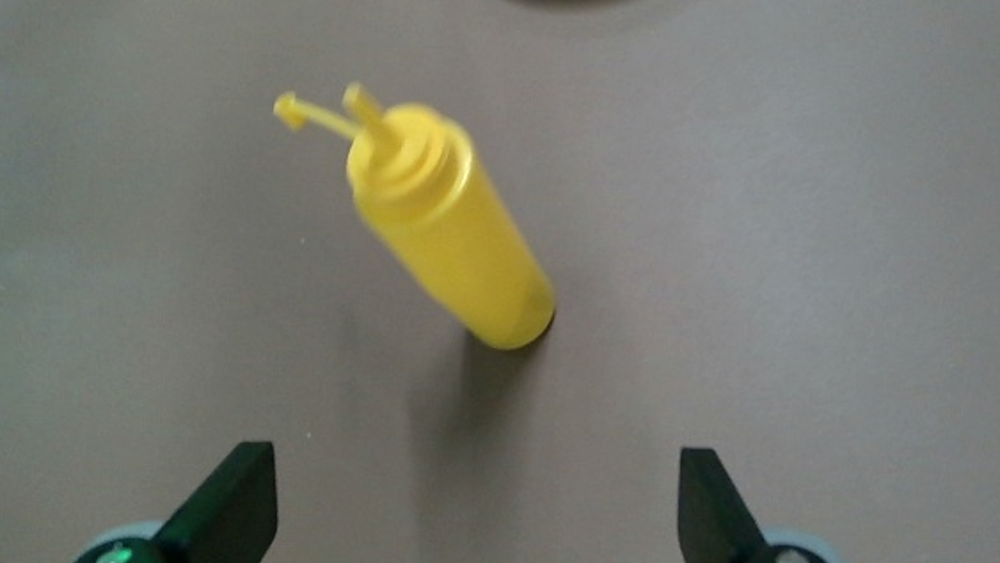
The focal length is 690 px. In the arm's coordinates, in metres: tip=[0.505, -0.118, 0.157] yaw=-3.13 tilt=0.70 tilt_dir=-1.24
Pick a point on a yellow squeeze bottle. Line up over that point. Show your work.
Yellow squeeze bottle: at (427, 198)
Spot straight below the gripper: (600, 532)
Error right in the image ≈ -0.031 m
Error up in the image ≈ 0.096 m
Image right, in the arm's axes = (cos(yaw), sin(yaw)) = (cos(-3.13), sin(-3.13)) = (-1.000, -0.012)
Image up, in the arm's axes = (-sin(yaw), cos(yaw)) = (0.012, -1.000)
Move = error right × image right + error up × image up = -0.031 × (-1.000, -0.012) + 0.096 × (0.012, -1.000) = (0.032, -0.096) m
New position = tip + move = (0.505, -0.118) + (0.032, -0.096) = (0.537, -0.214) m
Distance to move = √(0.032² + (-0.096)²) = 0.101 m
Lined up to begin with (within 0.02 m)? 0.101 ≥ 0.02, so no
